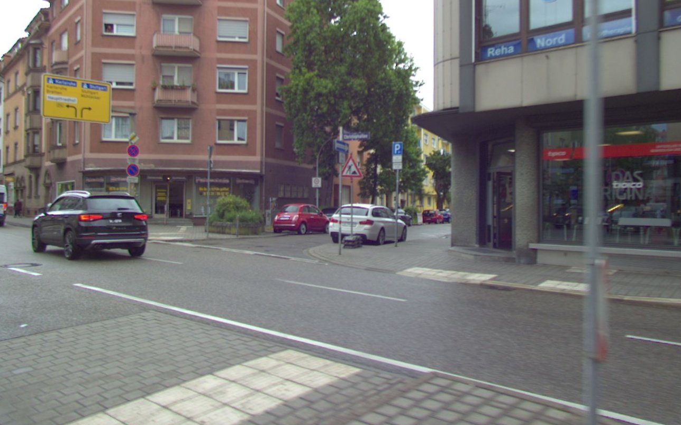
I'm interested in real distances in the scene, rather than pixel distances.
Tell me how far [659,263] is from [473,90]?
5.11 meters

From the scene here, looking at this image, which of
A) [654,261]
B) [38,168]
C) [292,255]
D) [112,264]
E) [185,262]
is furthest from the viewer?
[38,168]

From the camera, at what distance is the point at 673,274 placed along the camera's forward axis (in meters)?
10.8

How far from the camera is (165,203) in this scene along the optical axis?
123ft

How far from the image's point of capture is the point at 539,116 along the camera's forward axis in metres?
11.7

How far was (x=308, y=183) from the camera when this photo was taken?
4012 cm

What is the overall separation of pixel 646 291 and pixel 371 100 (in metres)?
26.6

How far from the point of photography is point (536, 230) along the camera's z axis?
12381mm

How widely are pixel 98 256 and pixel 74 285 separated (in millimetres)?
1039

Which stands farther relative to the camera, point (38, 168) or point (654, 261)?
point (38, 168)

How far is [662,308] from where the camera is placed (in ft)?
29.0

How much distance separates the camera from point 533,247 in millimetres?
12345

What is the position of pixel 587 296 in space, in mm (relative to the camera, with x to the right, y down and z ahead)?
(4456, 1472, 9788)

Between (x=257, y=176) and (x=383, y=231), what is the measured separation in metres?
16.3

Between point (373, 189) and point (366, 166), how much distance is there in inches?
78.7

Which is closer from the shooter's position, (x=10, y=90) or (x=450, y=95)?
(x=450, y=95)

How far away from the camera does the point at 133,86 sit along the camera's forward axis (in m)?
32.3

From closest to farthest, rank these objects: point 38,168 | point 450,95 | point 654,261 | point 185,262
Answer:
point 654,261, point 450,95, point 185,262, point 38,168

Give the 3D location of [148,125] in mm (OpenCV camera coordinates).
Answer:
(-12026, -5309, 32435)

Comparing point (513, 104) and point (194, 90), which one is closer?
point (513, 104)

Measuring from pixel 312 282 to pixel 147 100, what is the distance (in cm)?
2526

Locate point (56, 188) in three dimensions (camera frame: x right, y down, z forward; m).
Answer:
(-20.17, -1.63, 36.71)

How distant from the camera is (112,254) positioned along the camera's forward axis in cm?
1143
